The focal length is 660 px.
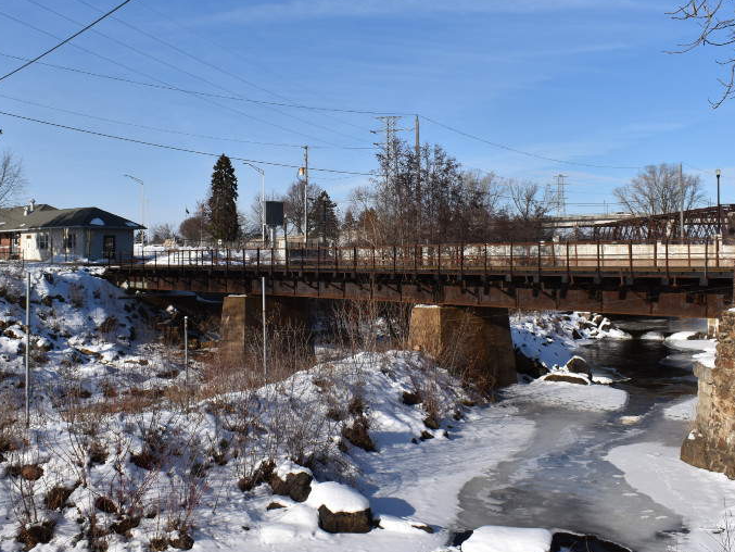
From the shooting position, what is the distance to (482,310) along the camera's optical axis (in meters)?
29.1

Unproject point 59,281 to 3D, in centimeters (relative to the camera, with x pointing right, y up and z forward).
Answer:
(-1781, -35, 3729)

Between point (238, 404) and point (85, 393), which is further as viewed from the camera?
point (85, 393)

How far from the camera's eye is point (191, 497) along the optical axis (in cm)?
1021

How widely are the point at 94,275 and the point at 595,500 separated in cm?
3449

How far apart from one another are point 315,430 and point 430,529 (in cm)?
352

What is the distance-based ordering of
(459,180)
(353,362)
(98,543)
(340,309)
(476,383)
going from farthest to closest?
(459,180) > (340,309) > (476,383) > (353,362) > (98,543)

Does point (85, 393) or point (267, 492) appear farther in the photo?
point (85, 393)

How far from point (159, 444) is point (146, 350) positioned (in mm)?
22961

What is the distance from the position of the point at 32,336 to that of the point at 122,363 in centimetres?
454

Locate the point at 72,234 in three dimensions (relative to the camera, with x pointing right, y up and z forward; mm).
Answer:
(-25875, 3655, 56392)

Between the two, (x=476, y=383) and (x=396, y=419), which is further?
(x=476, y=383)

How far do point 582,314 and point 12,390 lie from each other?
42.1 metres

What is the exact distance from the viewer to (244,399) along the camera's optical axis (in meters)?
14.2

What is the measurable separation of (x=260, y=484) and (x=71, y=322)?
2656cm

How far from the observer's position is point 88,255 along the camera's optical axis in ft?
185

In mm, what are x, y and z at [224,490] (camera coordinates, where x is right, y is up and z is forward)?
(-2381, -3538, 11027)

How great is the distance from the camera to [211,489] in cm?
1090

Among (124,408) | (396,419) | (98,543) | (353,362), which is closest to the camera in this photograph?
(98,543)

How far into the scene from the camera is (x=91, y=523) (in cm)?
932

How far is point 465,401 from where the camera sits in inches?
872

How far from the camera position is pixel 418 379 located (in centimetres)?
2137

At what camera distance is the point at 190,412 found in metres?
13.0
